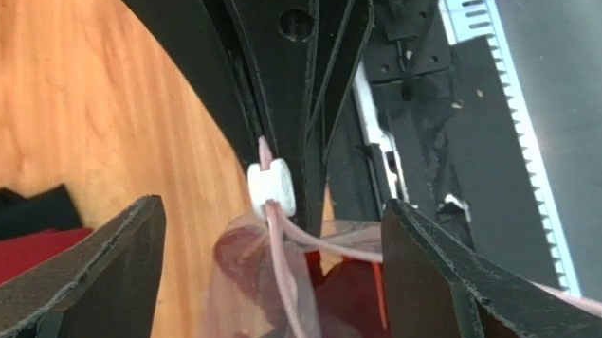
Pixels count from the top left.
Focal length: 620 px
(1) How far is the slider @ <272, 186> from me, looking through this camera? [centimeters] Roughly is fine.
Solution: The range from the camera to the slider @ <272, 186> is 17 cm.
(2) Point <188, 51> or point <496, 118>: which one is farther away from the camera?
Solution: As for point <188, 51> and point <496, 118>, the farther away is point <496, 118>.
(3) Find the depth of point <468, 56>. [centimeters] Roughly is fine.
Solution: From the look of it, point <468, 56> is 51 cm from the camera.
(4) Can you tell how far point <158, 10> is from the camera? [centimeters] Roughly is fine.
Solution: The picture puts point <158, 10> at a depth of 14 cm.
(5) what depth is point <77, 88> at
[centimeters] Roughly is fine.
Solution: Point <77, 88> sits 52 cm from the camera.
(6) What distance separates point <10, 26> from the camera? [centimeters] Roughly is fine.
Solution: The z-distance from the camera to point <10, 26> is 53 cm.
